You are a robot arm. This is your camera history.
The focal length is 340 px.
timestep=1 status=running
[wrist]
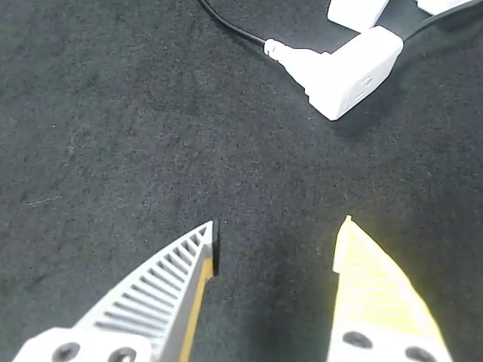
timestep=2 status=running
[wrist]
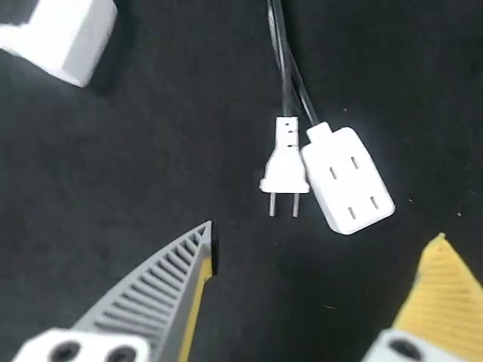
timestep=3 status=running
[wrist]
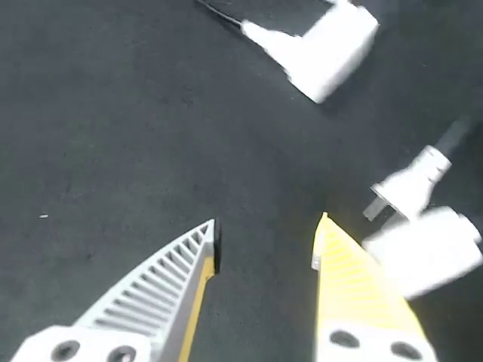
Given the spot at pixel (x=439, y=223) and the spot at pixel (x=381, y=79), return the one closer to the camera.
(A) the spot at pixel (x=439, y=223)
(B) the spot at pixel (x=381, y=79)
A
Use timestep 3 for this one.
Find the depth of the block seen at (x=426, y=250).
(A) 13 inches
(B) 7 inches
B
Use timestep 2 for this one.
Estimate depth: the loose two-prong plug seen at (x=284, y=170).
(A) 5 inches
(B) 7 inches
B
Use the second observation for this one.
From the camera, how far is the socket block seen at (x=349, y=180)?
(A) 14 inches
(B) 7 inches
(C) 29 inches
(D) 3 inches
B
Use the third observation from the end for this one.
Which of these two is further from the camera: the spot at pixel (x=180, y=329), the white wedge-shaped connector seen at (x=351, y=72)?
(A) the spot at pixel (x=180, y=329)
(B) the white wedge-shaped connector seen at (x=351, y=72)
B
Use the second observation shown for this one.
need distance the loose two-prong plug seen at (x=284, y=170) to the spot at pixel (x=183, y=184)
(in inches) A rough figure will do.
2 inches
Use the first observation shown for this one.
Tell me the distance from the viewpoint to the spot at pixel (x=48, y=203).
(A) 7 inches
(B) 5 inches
A
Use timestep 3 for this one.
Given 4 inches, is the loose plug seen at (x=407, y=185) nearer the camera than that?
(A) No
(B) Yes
A
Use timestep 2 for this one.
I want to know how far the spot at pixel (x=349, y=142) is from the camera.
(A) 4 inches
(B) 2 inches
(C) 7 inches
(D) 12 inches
C
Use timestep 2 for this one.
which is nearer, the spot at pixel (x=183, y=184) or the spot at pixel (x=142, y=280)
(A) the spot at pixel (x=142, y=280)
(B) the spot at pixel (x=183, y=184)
A
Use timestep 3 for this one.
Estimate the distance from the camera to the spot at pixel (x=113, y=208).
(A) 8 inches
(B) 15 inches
A
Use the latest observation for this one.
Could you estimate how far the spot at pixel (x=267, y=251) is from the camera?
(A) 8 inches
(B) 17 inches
A
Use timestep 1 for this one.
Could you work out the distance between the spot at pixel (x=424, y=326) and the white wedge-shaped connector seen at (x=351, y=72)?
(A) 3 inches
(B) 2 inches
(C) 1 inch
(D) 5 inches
D
